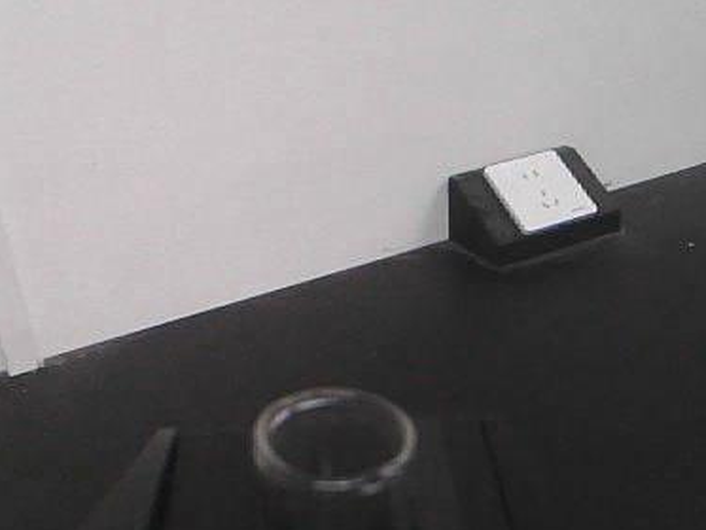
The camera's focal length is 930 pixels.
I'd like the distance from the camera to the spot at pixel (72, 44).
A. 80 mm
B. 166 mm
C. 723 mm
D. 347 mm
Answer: C
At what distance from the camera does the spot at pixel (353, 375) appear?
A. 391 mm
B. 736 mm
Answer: B
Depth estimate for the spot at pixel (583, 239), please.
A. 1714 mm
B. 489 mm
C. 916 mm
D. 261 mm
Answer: C
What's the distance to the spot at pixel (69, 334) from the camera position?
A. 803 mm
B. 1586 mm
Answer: A
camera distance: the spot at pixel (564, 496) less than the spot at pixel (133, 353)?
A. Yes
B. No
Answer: A
